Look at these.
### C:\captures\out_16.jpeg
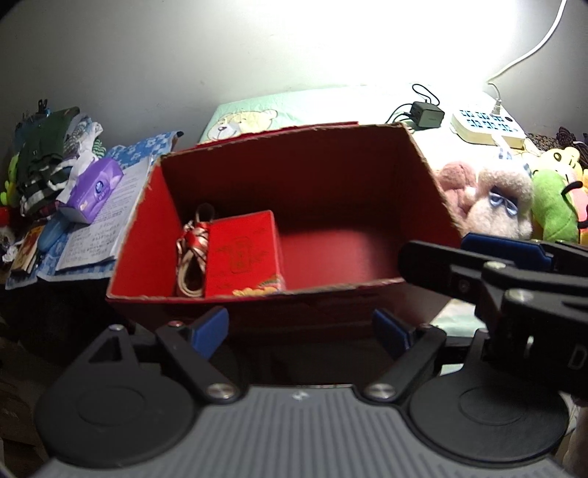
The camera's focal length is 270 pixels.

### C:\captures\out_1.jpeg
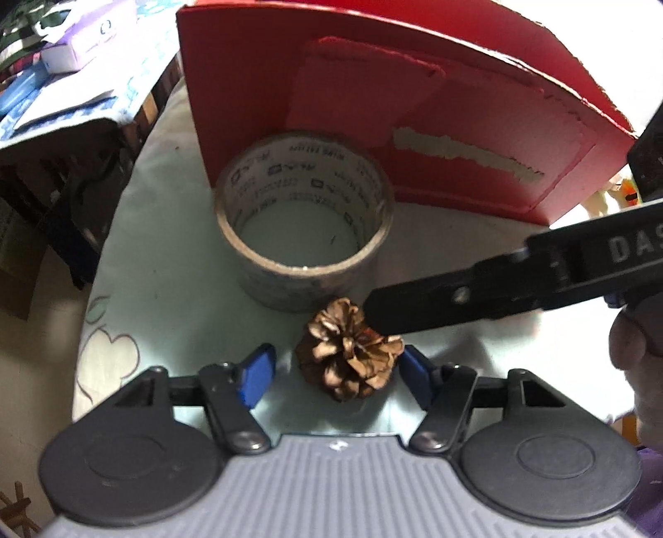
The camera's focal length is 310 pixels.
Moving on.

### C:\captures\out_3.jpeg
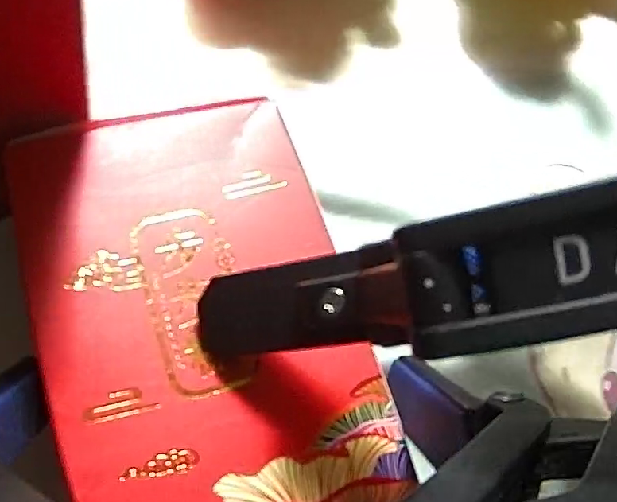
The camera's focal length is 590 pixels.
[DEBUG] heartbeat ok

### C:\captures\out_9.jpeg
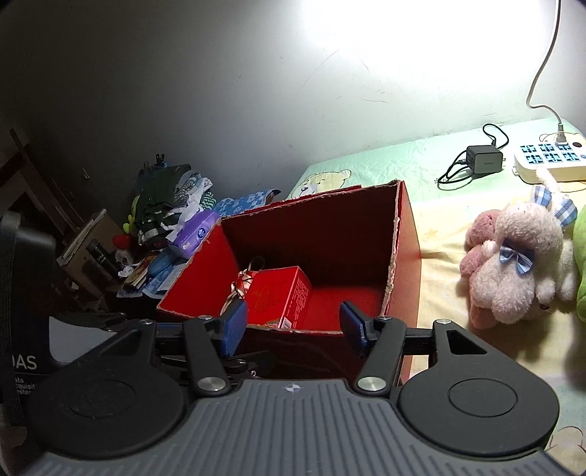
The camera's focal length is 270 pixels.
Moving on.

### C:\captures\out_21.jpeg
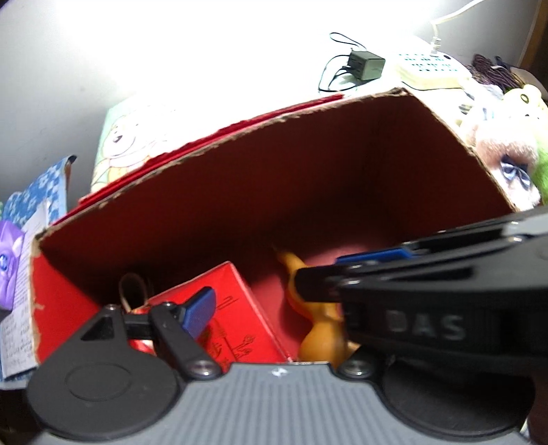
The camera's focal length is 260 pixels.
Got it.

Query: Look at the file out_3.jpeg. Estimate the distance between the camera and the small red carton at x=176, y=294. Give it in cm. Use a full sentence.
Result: The camera's distance to the small red carton at x=176, y=294 comes out to 13.9 centimetres.
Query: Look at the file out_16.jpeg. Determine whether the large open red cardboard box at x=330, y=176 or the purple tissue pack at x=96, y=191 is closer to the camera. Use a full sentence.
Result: Comparing the large open red cardboard box at x=330, y=176 with the purple tissue pack at x=96, y=191, the nearer to the camera is the large open red cardboard box.
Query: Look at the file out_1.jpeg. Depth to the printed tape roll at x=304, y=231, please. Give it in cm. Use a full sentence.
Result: Seen from the camera, the printed tape roll at x=304, y=231 lies at a depth of 19.3 centimetres.
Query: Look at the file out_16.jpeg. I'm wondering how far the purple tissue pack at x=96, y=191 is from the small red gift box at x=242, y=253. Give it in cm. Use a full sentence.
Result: The vector from the small red gift box at x=242, y=253 to the purple tissue pack at x=96, y=191 has a length of 43.3 centimetres.
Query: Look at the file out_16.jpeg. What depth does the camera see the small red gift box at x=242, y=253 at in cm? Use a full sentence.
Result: The small red gift box at x=242, y=253 sits 29.4 centimetres from the camera.
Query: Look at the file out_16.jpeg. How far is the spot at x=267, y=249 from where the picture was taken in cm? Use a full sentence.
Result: The z-distance from the camera to the spot at x=267, y=249 is 29.2 centimetres.
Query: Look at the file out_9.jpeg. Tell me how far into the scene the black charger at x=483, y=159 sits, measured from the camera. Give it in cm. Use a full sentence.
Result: From the look of it, the black charger at x=483, y=159 is 38.2 centimetres from the camera.
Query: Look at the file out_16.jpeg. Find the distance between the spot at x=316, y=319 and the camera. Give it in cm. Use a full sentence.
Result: The scene depth at the spot at x=316, y=319 is 20.9 centimetres.
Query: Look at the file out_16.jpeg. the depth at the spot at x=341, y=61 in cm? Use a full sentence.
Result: The spot at x=341, y=61 lies at roughly 55.8 centimetres from the camera.
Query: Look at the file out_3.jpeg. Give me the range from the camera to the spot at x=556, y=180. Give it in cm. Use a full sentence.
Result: From the lens, the spot at x=556, y=180 is about 24.9 centimetres away.
